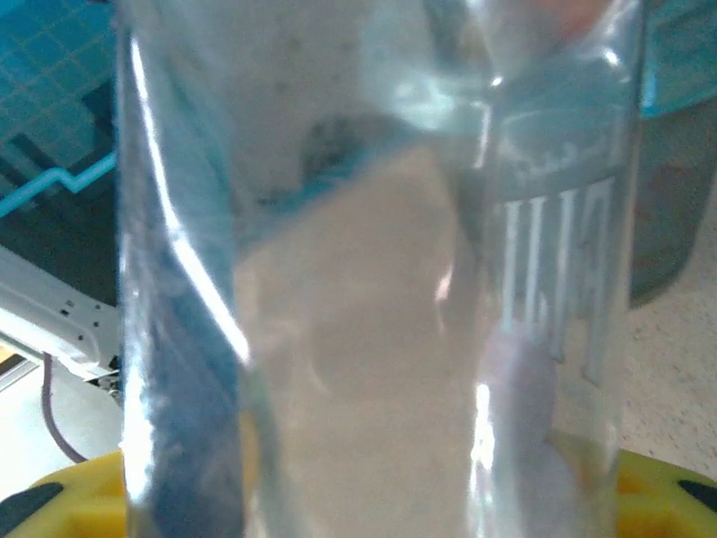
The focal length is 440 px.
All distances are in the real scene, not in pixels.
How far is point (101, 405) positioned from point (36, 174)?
34.0 centimetres

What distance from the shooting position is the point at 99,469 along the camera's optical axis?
2.66 inches

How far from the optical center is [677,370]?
366mm

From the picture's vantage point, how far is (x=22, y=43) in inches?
20.30

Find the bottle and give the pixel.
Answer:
[359, 281]

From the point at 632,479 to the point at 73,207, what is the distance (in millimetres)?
769

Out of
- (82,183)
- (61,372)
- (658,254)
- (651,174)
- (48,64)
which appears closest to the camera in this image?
(651,174)

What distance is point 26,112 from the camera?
55.7cm

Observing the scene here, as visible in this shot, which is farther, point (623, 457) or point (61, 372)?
point (61, 372)

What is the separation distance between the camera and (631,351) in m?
0.39

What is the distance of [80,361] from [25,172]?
0.34 meters

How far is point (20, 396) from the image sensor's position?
716 millimetres

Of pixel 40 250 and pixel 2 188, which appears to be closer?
pixel 2 188

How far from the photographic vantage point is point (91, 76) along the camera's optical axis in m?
0.57

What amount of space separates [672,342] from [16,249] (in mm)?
843

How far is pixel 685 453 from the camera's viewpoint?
1.080ft

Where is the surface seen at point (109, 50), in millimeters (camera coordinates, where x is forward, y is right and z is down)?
(565, -327, -290)

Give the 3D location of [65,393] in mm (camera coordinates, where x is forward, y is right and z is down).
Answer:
(682, -463, 189)
